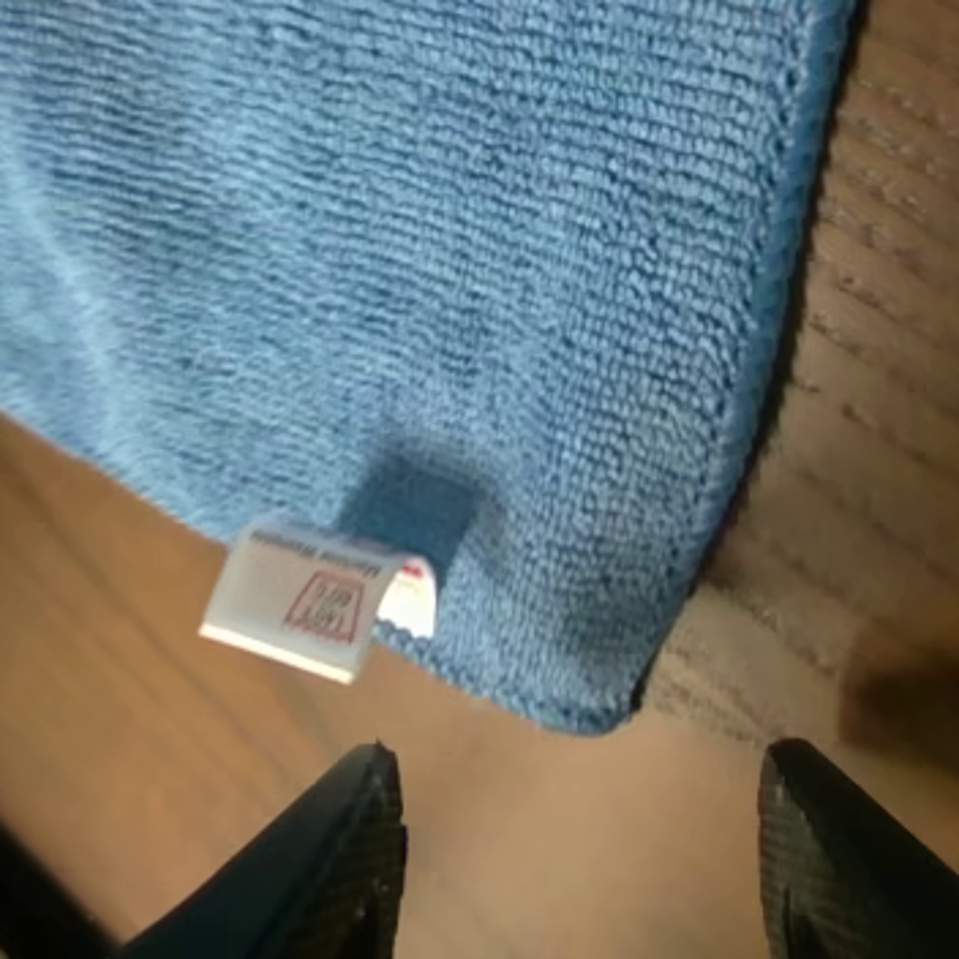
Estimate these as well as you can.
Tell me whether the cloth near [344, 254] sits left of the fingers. yes
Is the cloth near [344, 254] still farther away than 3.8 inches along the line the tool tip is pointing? no
